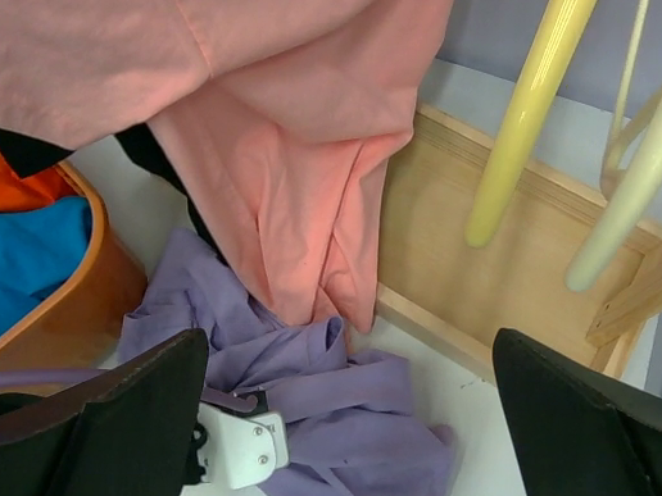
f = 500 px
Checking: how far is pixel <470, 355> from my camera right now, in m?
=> 0.487m.
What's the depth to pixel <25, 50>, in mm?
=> 296mm.
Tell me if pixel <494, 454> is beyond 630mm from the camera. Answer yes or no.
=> No.
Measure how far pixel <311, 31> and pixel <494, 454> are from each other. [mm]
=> 423mm.
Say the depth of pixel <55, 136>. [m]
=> 0.352m.
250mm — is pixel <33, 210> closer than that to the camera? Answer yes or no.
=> No.
